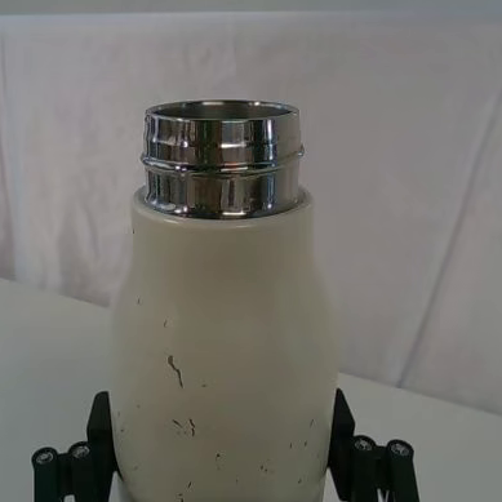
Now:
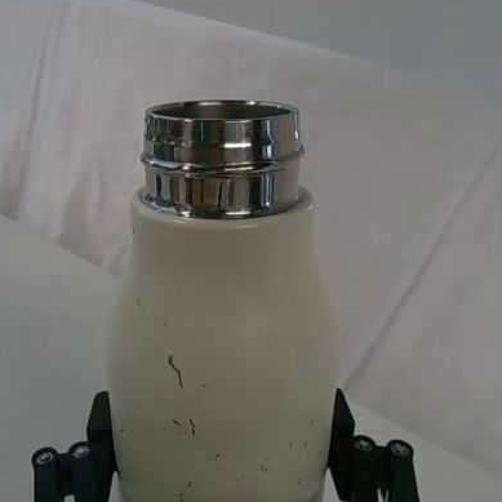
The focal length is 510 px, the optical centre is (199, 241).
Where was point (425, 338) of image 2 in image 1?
[482, 305]
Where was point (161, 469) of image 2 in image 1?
moved
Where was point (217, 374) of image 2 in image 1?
moved
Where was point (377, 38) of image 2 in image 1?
out of view
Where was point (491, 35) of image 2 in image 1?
out of view
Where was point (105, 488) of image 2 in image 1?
on the gripper
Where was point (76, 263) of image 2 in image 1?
[81, 310]
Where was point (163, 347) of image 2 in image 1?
moved
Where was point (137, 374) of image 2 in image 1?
moved
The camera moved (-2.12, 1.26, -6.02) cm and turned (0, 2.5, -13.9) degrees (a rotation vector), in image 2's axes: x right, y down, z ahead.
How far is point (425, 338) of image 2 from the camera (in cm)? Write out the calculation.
Same point in image 1: (482, 305)
Lens distortion: small
Without the rotation = (482, 305) rotated by (0, -2.5, 13.9) degrees = (431, 366)
Disparity in y = 366 - 338 = 28 px
Pixels from centre = 366 - 241 = 125 px
Depth = (focal length · move down - pixels from centre · move ahead) / disparity = (510 · 1.26 - 125 · (-6.02)) / 28 = (642.6 - (-752.5)) / 28 = 1395.1 / 28 = 49.8 cm
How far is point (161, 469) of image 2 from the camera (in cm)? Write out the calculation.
Same point in image 1: it moved, so can't triangulate
Estimated depth ≈ 14.2 cm
